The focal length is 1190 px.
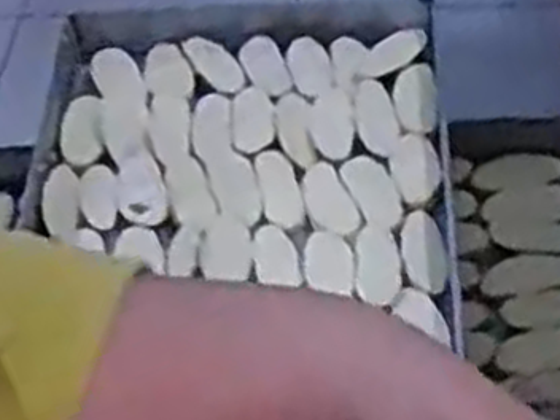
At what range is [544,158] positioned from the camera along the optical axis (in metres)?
1.14

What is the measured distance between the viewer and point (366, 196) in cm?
105.1

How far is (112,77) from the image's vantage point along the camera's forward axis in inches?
46.35

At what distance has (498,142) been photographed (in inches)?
44.75

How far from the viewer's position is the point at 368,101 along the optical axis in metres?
1.13

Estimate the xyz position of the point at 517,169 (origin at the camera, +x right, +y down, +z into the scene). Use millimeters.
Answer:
(230, -40, 1137)

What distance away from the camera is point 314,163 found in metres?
1.09

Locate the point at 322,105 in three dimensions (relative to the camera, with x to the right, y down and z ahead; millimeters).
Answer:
(41, -99, 1138)

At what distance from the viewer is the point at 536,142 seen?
1.14 metres

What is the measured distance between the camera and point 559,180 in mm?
1120

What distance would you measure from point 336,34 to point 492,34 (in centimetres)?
52.5

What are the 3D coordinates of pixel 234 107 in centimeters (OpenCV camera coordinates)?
(-4.2, -9.7, 114.6)

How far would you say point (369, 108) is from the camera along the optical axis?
112.3 centimetres

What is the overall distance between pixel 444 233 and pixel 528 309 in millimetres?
100
